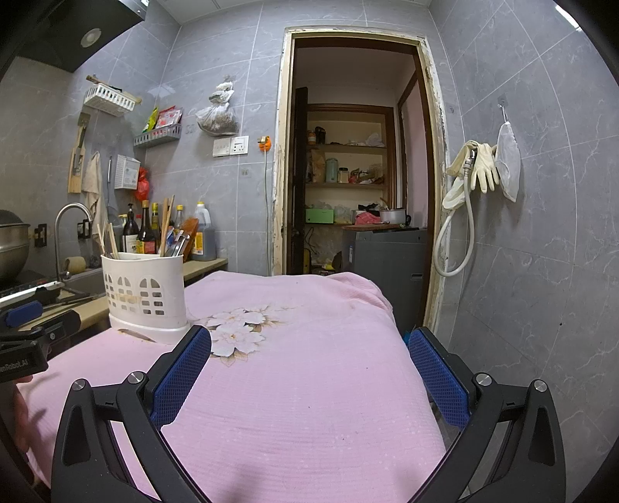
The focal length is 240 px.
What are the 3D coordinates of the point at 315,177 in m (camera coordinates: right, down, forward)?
(0.077, -0.780, 2.206)

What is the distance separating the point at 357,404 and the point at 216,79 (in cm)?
136.6

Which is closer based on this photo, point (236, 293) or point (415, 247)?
point (236, 293)

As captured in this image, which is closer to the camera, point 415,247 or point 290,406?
point 290,406

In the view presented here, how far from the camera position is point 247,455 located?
0.135 m

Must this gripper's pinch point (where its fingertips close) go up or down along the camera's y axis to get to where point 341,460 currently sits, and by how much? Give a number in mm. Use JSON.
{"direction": "down", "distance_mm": 121}

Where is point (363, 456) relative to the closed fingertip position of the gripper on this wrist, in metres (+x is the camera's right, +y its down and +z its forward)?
(0.044, 0.121, 0.008)

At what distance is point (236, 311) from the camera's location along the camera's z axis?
43.7cm

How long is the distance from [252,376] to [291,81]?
117.9 centimetres

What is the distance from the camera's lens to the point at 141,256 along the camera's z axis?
35.6cm

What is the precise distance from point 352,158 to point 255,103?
1481mm

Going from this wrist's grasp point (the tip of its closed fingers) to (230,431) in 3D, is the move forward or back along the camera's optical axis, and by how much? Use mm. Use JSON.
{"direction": "forward", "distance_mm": 30}

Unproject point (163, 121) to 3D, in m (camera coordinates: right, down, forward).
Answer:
(-0.707, -0.673, 0.870)

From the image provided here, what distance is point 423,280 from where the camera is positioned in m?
1.082

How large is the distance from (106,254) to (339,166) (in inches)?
86.64

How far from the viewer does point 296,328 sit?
0.384 m

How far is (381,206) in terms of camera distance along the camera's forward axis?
6.976 feet

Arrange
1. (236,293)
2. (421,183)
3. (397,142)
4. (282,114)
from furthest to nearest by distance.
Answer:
(397,142) > (421,183) > (282,114) > (236,293)

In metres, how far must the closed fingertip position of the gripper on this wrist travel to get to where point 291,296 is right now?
0.406

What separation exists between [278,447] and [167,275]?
26.3 cm

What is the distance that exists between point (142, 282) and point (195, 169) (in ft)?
2.873

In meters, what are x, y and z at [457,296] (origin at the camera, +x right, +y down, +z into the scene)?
(0.688, 0.177, 0.923)

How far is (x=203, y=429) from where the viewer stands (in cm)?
15.5

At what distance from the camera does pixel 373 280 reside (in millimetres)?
1336

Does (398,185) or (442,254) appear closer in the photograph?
(442,254)

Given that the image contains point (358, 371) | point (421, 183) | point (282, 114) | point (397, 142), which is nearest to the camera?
point (358, 371)

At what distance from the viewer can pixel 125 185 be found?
32.60 inches
